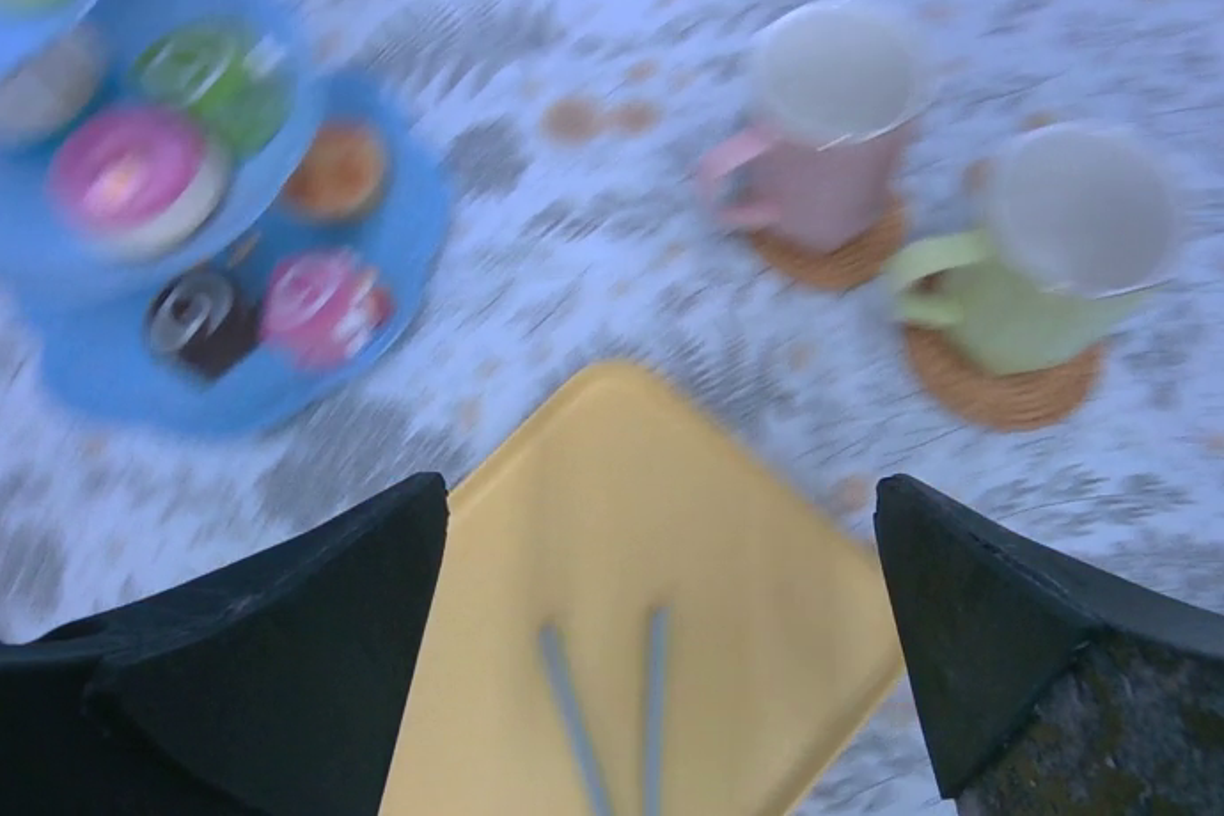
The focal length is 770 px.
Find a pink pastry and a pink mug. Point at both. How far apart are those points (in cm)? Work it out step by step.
Pink pastry: pixel (137, 167), depth ≈ 32.7 cm
Pink mug: pixel (841, 78), depth ≈ 34.4 cm
Gap across the image ≈ 31.0 cm
Depth gap = 34.4 − 32.7 = 1.7 cm
Straight-line distance = √(gap across the image² + depth gap²) = √(31.0² + 1.7²) = 31.0 cm
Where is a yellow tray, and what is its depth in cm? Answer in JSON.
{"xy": [621, 515], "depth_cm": 39.5}
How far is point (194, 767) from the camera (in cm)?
7.1
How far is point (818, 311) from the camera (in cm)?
43.2
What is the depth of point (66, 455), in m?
0.434
